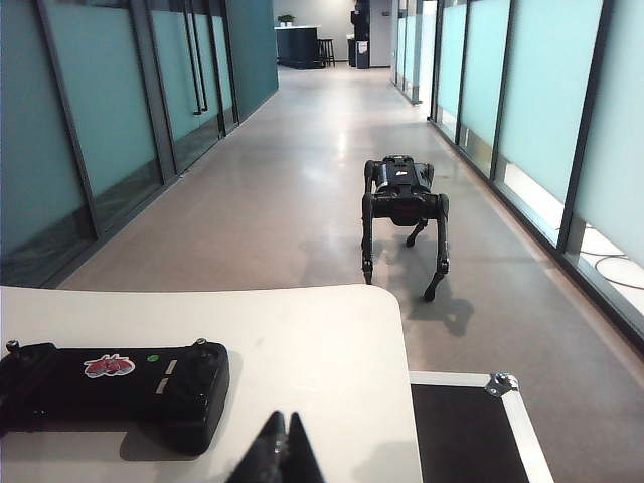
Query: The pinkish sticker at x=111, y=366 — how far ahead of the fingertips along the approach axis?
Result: 9.4 inches forward.
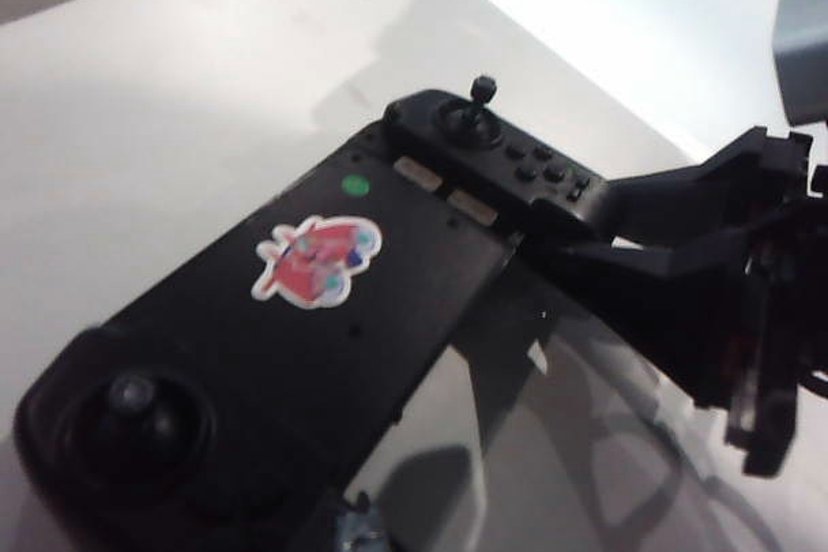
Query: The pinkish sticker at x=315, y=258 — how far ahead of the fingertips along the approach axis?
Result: 4.9 inches forward.
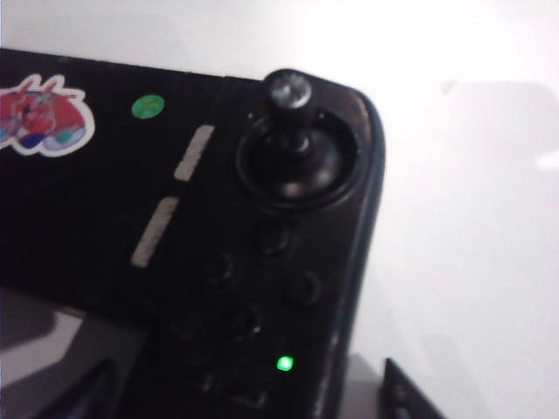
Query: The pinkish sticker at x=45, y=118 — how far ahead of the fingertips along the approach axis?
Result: 2.3 inches forward.
